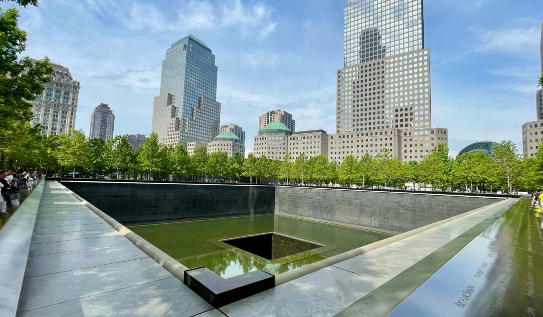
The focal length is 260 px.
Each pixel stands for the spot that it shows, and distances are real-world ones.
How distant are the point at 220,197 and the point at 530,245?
24.4 meters

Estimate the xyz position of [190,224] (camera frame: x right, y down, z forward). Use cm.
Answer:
(-721, 586, 2267)

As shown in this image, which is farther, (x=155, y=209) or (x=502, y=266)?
(x=155, y=209)

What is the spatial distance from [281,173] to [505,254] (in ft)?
228

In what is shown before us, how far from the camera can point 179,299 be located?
2.33 m

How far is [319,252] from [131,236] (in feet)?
44.9

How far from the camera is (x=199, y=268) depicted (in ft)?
9.69

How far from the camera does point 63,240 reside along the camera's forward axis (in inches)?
168

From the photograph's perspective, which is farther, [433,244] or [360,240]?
[360,240]

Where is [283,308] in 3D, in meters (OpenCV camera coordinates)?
(0.10, 1.33, 2.30)

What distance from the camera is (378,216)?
944 inches

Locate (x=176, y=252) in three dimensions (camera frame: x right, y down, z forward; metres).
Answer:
(-5.59, 5.49, 14.99)

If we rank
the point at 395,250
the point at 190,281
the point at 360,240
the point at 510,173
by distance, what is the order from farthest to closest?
the point at 510,173, the point at 360,240, the point at 395,250, the point at 190,281

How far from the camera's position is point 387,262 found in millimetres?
3819

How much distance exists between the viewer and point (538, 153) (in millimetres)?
37342

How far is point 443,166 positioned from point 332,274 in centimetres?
5638

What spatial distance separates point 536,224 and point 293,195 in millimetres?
23909

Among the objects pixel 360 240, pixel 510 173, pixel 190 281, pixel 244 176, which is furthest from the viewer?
pixel 244 176

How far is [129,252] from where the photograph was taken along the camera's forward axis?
145 inches

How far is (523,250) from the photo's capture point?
3972 mm

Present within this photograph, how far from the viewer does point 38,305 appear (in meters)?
2.14

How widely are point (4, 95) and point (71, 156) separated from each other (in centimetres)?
3287

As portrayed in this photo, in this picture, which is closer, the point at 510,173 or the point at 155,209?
the point at 155,209
